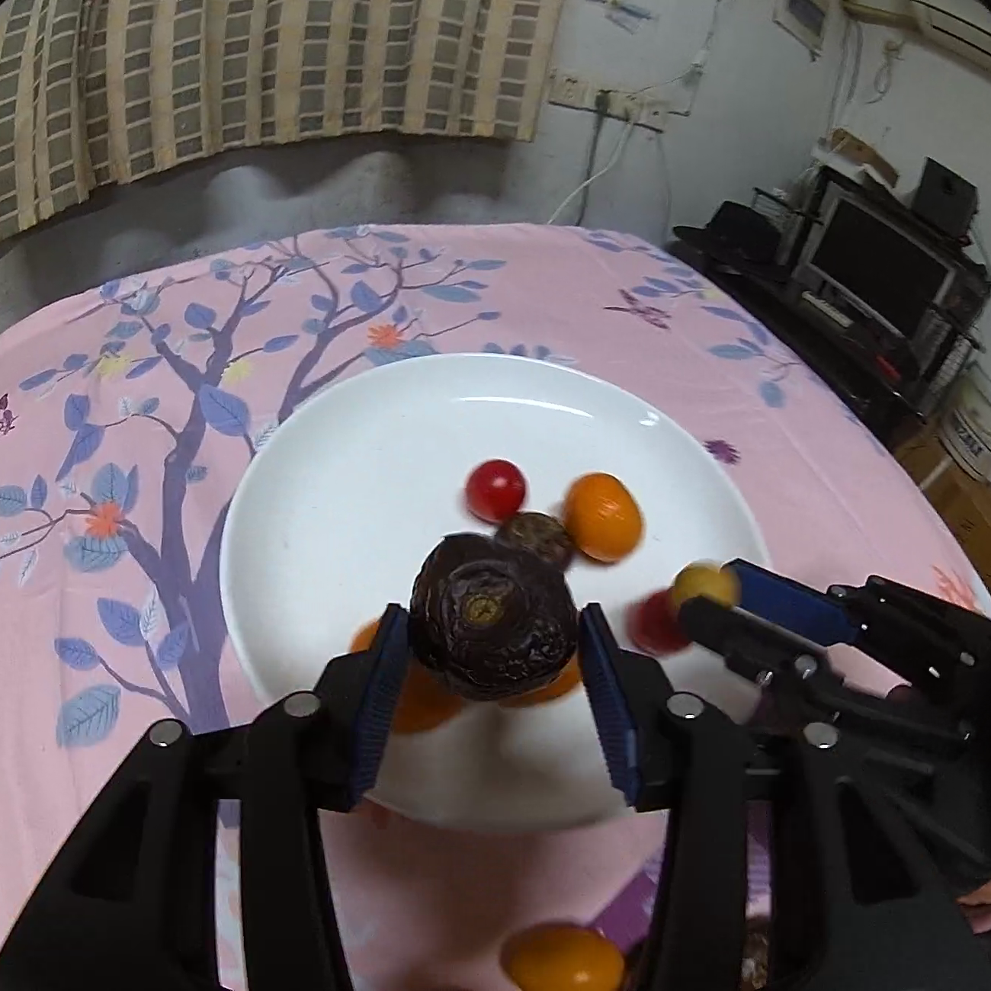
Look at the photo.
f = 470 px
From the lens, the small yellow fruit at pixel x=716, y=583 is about 15 cm away.
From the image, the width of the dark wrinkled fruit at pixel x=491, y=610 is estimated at 4 cm.
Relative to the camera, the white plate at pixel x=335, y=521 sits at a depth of 22 cm.
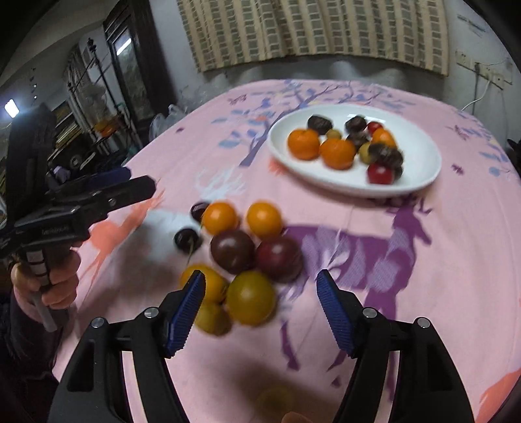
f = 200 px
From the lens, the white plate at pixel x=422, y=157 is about 20 cm away.
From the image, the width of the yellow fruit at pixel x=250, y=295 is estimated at 4 cm.
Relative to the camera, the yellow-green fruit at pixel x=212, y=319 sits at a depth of 14 cm.
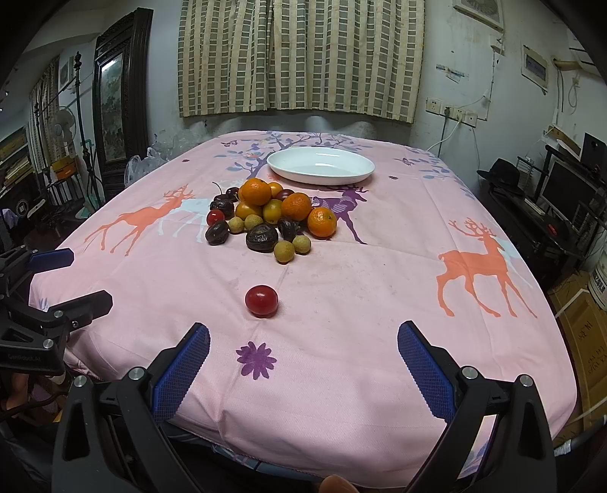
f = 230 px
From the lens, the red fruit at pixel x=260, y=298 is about 21 cm away.
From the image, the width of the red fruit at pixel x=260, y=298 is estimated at 3 cm.
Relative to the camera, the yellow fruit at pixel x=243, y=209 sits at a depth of 34 cm.
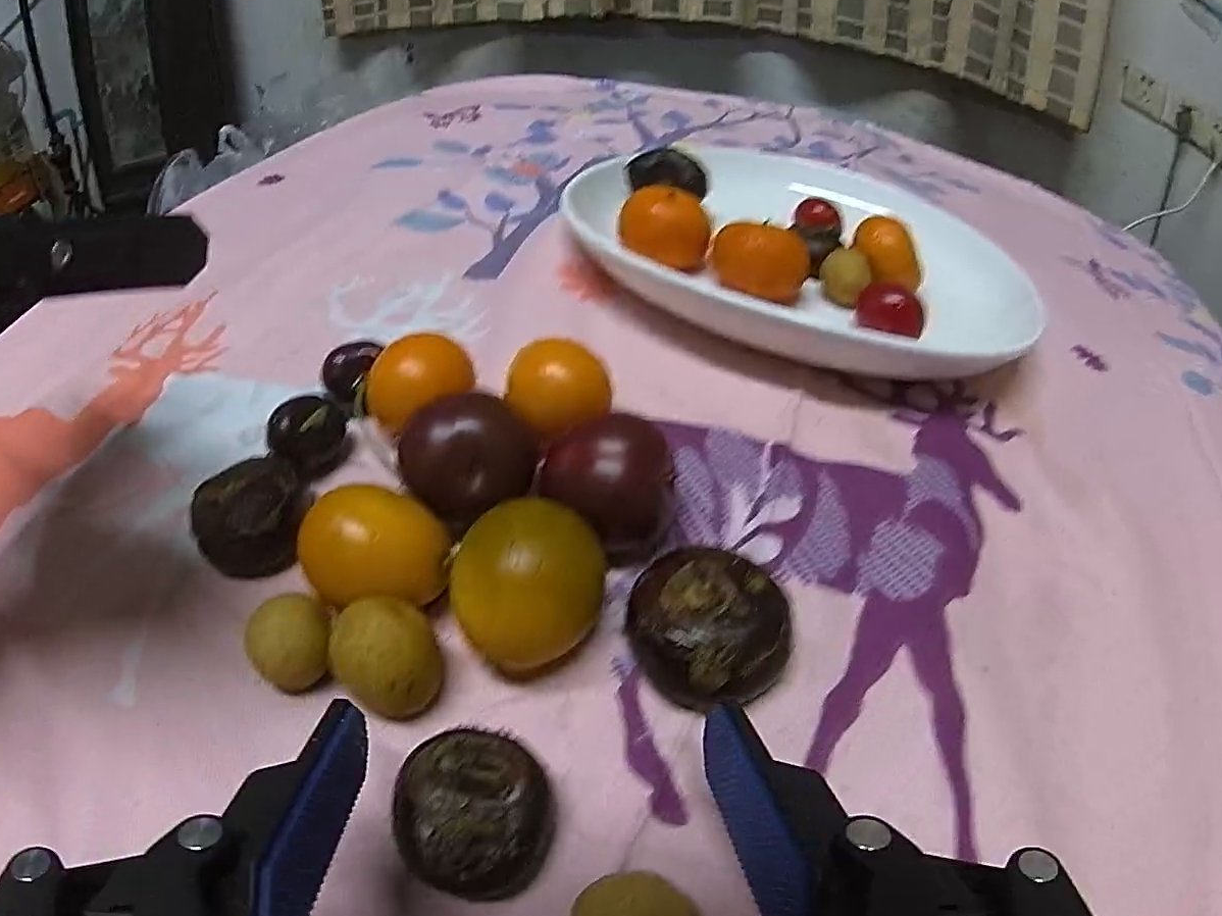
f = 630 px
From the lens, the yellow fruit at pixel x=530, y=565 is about 14 cm away.
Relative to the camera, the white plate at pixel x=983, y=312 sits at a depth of 25 cm.
